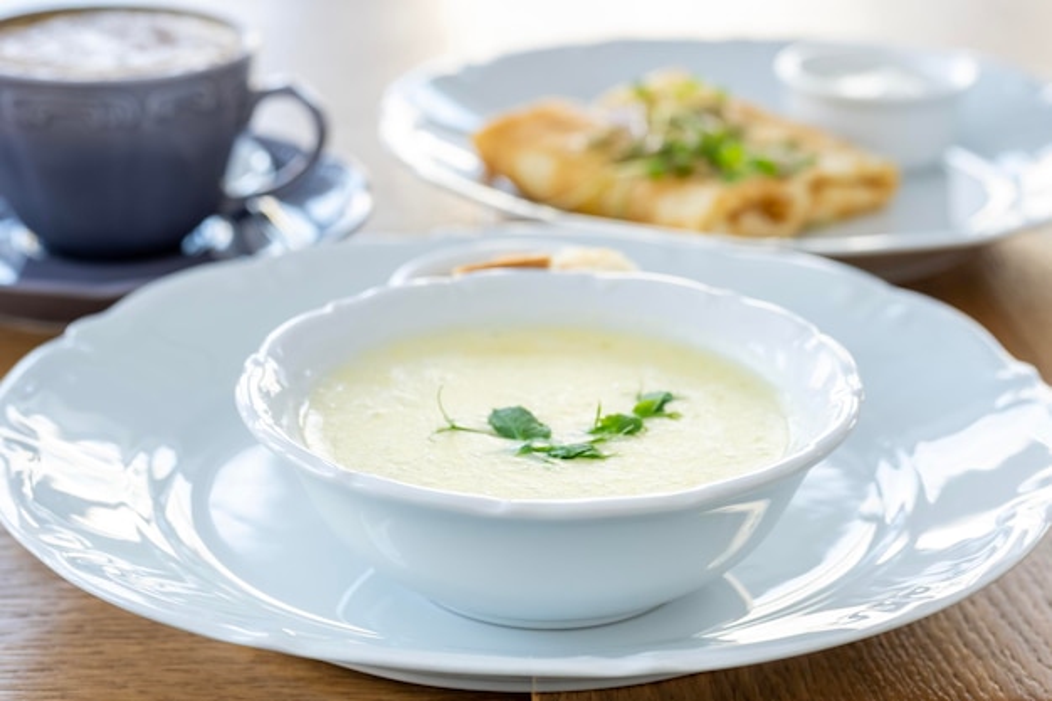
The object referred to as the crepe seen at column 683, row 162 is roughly 15.1 cm long.
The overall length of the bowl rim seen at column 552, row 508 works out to 13.2 cm.
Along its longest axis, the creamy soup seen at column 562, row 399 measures 11.6 cm.
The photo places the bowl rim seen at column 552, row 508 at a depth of 51.6 cm.
